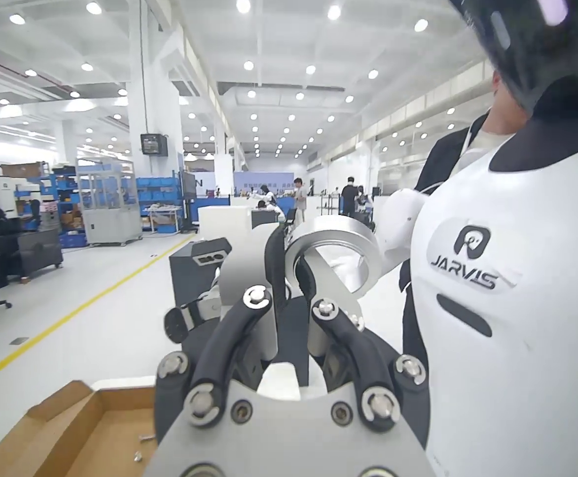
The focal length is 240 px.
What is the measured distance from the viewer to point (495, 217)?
20.1 centimetres

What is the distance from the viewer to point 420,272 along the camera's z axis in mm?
278

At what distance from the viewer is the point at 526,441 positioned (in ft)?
0.589

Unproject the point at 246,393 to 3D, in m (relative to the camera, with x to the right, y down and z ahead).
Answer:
(-0.012, 0.043, 0.063)

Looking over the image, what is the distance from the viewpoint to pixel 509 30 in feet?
0.663

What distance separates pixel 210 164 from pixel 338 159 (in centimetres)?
421.7

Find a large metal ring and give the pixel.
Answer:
[336, 247]

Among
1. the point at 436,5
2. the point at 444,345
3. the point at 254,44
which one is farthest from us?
the point at 254,44

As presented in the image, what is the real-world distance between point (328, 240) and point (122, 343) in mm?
2474

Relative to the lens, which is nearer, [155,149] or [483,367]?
[483,367]

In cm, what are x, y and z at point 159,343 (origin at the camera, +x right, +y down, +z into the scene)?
(-110.9, 89.3, 195.4)

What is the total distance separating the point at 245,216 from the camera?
4.423 ft

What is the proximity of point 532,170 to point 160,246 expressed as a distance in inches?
240.49

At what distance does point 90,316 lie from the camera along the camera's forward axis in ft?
7.554

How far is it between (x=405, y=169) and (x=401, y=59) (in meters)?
3.204

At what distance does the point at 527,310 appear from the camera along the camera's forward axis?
161 mm

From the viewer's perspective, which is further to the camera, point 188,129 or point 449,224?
point 188,129

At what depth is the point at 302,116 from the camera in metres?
7.900
